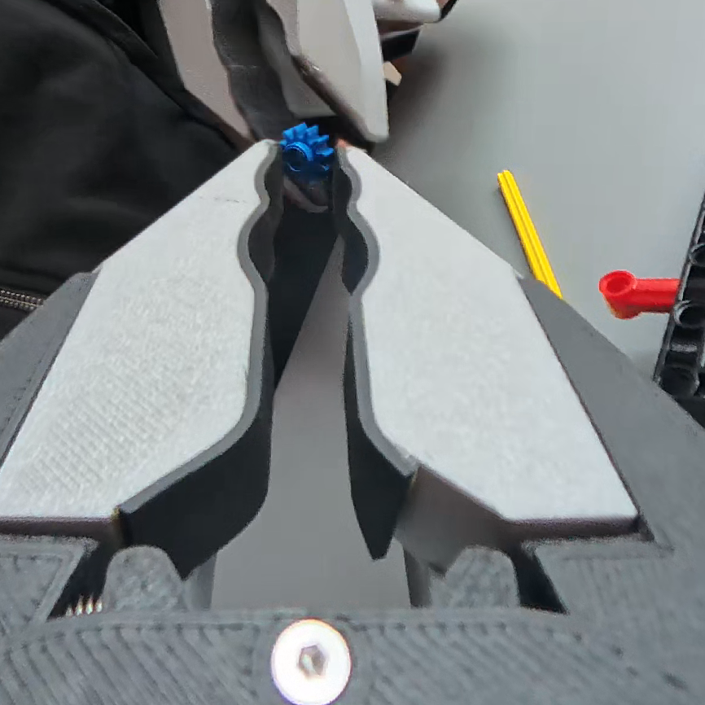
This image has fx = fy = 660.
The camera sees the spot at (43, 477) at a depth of 7.0 centimetres.
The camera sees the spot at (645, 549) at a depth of 6.9 centimetres.
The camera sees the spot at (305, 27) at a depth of 13.5 centimetres.
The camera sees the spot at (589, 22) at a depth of 21.4 centimetres.
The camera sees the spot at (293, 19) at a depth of 13.6 centimetres.
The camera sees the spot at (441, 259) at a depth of 10.0 centimetres.
